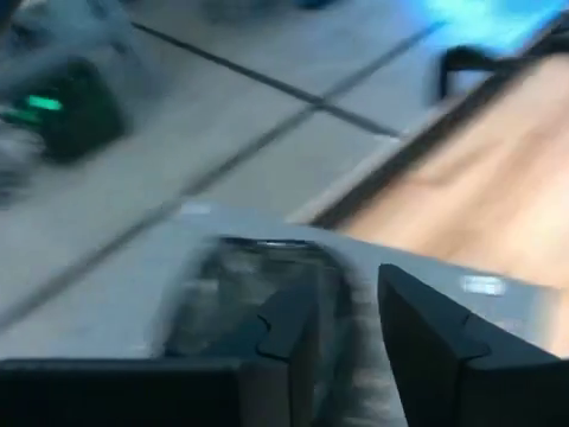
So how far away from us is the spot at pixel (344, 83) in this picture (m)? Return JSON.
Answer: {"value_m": 2.387}
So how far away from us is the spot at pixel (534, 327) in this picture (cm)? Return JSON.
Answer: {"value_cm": 14.3}
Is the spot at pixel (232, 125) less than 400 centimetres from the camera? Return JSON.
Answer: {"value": true}
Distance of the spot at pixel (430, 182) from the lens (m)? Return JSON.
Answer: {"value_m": 0.395}
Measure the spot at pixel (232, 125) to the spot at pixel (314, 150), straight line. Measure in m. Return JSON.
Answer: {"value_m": 0.677}
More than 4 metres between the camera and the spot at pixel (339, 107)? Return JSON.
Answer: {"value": false}
